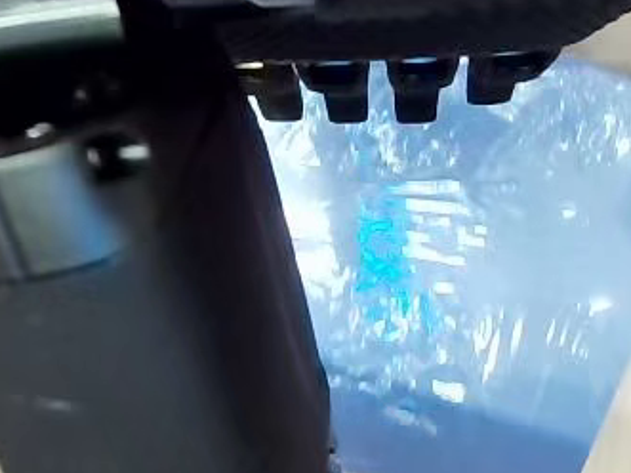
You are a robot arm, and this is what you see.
How far is the spot at pixel x=254, y=33 from me, looking through this camera?
Around 6.6cm

Depth of the spot at pixel x=92, y=311 from the viewer?
Around 5.0cm

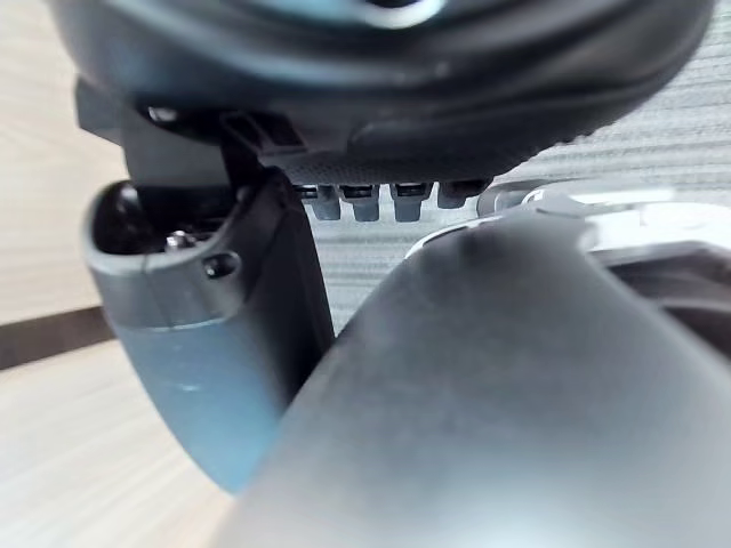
How far is the spot at pixel x=599, y=357 from me, looking through this camera?
Around 7.0cm

Depth of the spot at pixel x=314, y=324 from the viewer?
Around 6.5cm

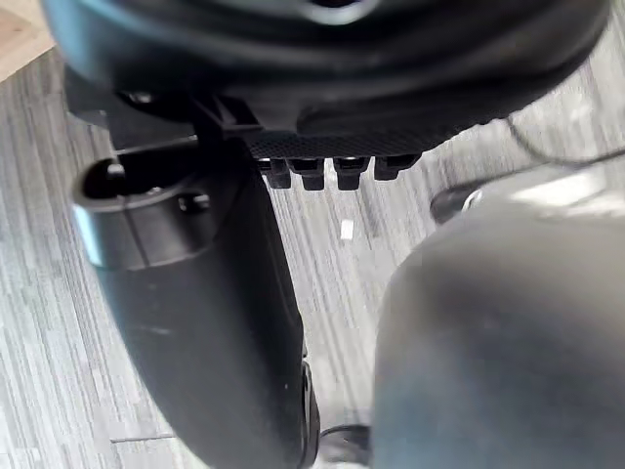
How far is the spot at pixel x=174, y=277 from me, looking through this camera?
Around 5.0cm

Depth of the spot at pixel x=371, y=21 from the viewer?
Around 4.1cm

